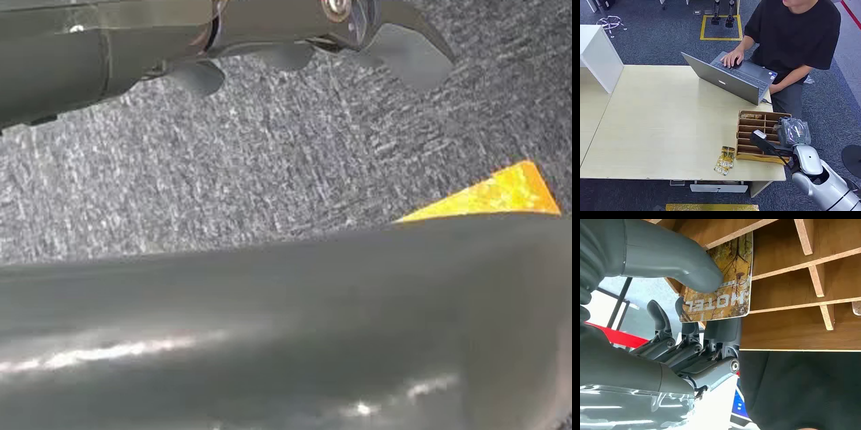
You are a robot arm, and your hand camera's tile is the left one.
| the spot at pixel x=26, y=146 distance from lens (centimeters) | 106.6 |
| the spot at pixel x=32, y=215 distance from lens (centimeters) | 103.3 |
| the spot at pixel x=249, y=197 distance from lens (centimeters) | 90.3 |
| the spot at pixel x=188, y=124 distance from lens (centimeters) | 96.6 |
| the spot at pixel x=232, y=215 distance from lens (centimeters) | 90.7 |
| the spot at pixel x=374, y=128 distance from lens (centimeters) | 85.9 |
